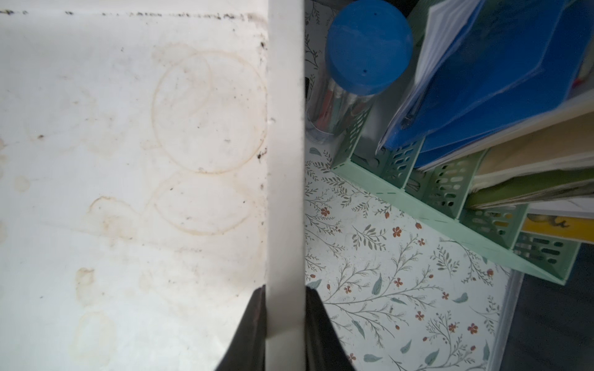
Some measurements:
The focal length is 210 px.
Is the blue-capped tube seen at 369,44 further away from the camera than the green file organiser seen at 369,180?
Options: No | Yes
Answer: No
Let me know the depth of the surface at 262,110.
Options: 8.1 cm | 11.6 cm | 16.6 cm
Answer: 11.6 cm
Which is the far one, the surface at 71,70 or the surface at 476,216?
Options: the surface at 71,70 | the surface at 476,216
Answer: the surface at 476,216
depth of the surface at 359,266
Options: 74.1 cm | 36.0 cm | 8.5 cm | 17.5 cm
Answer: 36.0 cm
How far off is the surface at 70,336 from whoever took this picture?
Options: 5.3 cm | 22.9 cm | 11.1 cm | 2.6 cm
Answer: 11.1 cm
